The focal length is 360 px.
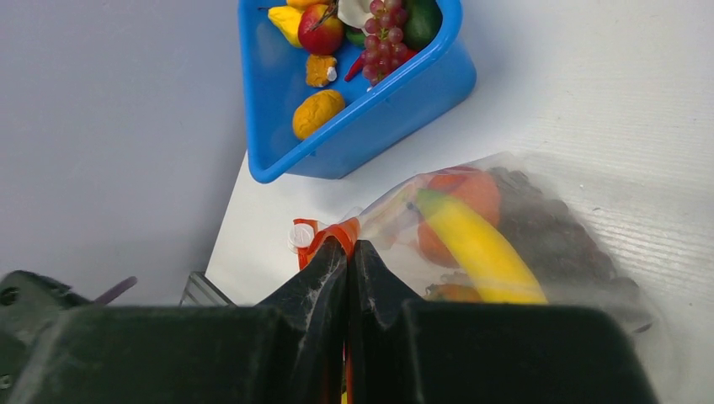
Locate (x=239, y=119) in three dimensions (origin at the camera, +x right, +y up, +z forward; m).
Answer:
(-0.238, 0.169, 0.752)

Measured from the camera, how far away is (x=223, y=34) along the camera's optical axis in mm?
686

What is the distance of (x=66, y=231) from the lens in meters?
0.607

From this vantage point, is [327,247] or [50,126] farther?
[50,126]

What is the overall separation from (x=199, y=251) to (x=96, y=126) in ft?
1.007

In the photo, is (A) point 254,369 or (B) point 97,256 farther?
(B) point 97,256

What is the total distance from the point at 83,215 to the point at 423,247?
0.609m

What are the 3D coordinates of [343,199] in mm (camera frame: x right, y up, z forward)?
(-15, 1, 524)

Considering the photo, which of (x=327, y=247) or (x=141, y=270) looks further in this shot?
(x=141, y=270)

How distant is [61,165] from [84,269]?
0.191 meters

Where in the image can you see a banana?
[481,247]

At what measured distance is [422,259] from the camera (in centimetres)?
30.3

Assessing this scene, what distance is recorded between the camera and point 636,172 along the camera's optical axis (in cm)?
30.4

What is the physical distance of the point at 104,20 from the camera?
1.852 feet

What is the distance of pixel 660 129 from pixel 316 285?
34.6 centimetres

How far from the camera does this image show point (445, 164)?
427mm

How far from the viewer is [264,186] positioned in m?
0.667

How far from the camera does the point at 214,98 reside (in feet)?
2.320
